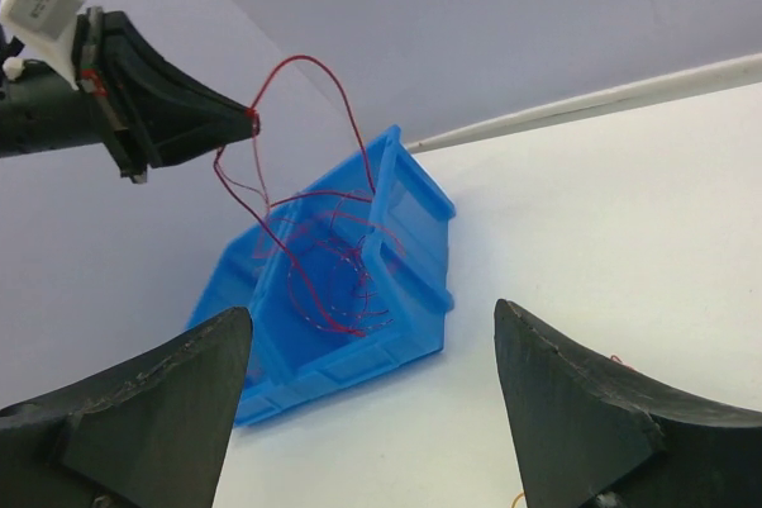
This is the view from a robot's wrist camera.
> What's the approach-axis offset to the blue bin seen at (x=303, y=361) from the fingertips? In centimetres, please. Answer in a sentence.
The along-axis distance from the fingertips to the blue bin seen at (x=303, y=361) works out to 14.1 cm.
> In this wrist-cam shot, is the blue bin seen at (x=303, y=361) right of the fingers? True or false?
false
